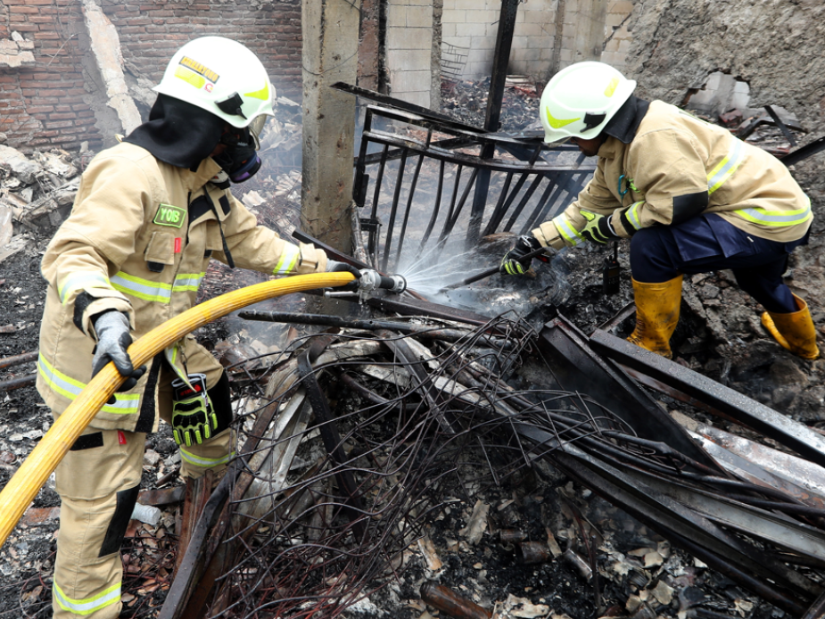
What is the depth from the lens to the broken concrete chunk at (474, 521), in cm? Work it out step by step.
Edges: (488, 504), (467, 541)
Real size across the line of sight ~ 21.7 cm
Size in pixels = sqrt((488 - 467)**2 + (541 - 504)**2) = 43 px
Focal length ~ 570 px
Distance = focal length * real size / size in pixels = 570 * 21.7 / 43 = 287.7 cm
